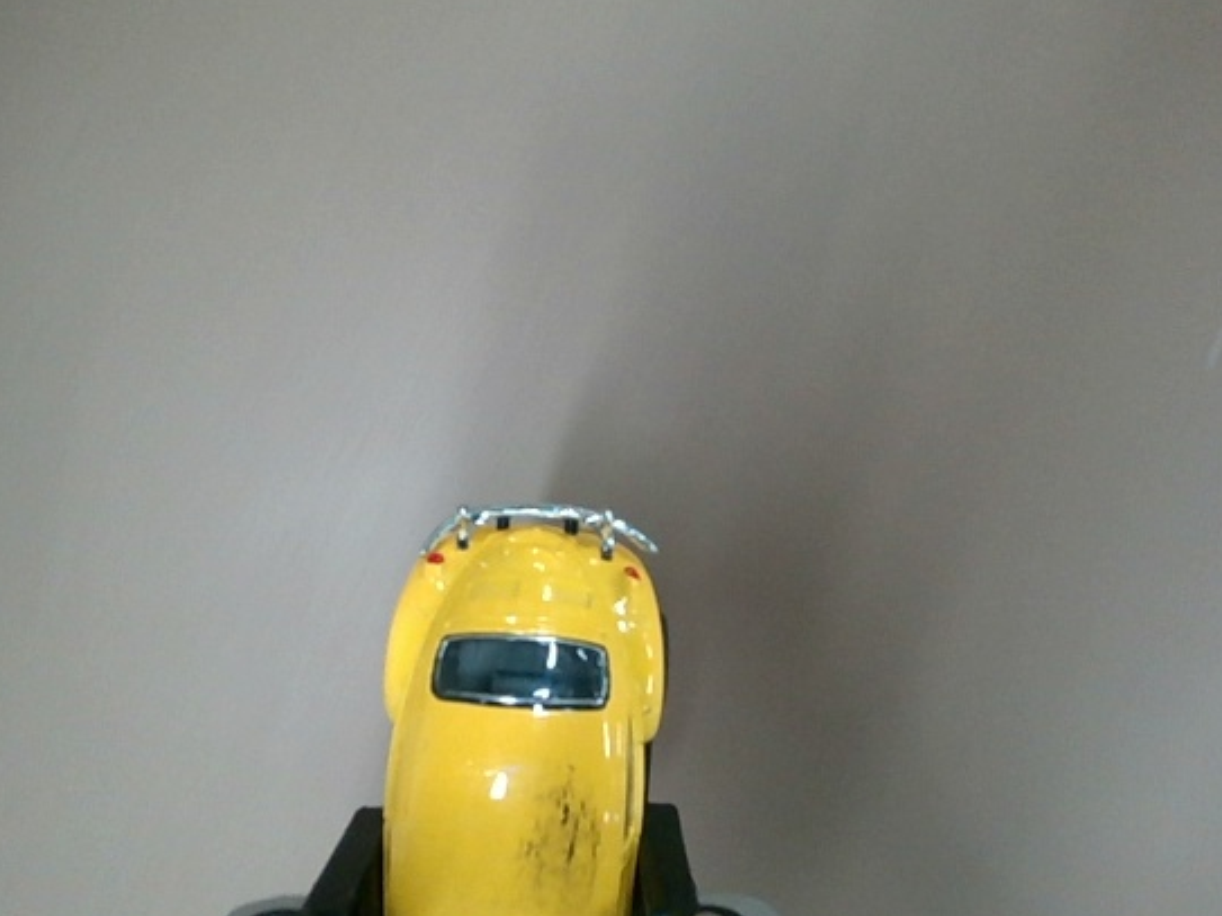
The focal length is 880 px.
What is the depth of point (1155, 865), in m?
0.31
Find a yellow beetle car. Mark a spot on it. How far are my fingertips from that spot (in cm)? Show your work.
Where the fingertips would meet: at (512, 852), depth ≈ 16.4 cm
Yellow beetle car: at (527, 635), depth ≈ 14.4 cm
Ahead = object depth - fingertip depth = 14.4 - 16.4 = -2.0 cm
Right of the fingertips ≈ 0.4 cm
Down from the fingertips ≈ -4.4 cm
Straight-line distance = √(ahead² + right² + down²) = √((-2.0)² + 0.4² + (-4.4)²) = 4.8 cm
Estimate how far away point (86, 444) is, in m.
0.28
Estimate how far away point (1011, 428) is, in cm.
29.8
